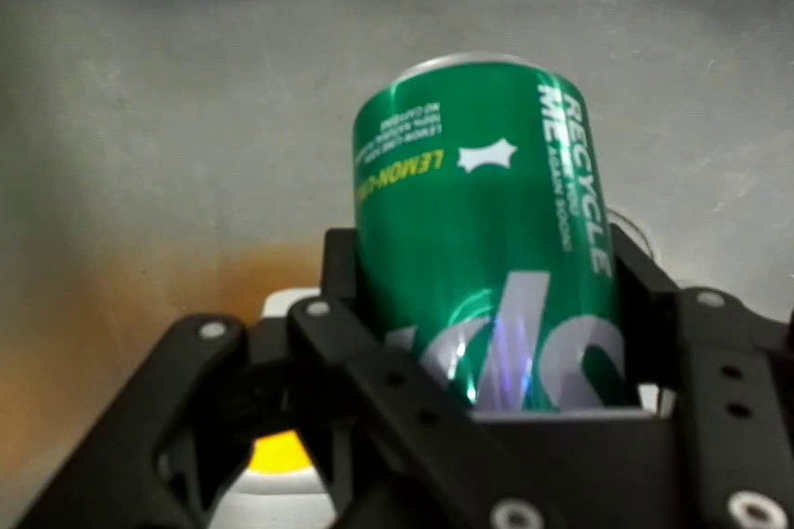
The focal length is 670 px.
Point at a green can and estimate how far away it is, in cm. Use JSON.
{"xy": [479, 199], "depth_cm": 13.2}
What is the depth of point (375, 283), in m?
0.140
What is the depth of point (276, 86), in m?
0.218
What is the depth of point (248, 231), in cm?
26.4
